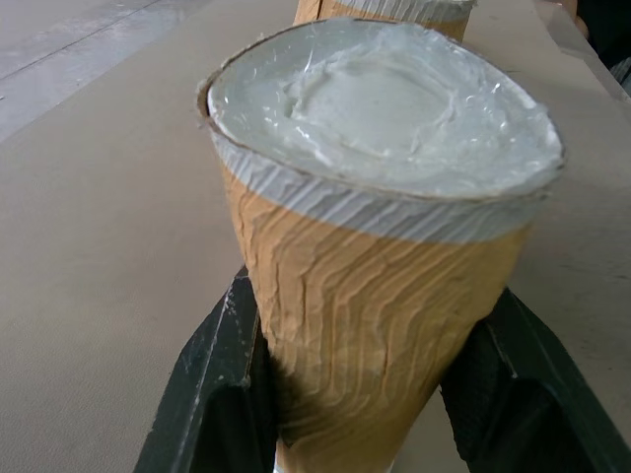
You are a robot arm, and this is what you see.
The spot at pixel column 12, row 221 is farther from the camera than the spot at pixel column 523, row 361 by 74 mm.
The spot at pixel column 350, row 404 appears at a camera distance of 62 mm.
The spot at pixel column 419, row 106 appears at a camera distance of 65 mm.
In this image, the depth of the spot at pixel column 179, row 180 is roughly 161 mm.
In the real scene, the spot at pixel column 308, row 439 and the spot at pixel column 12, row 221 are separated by 130 mm, point to point.
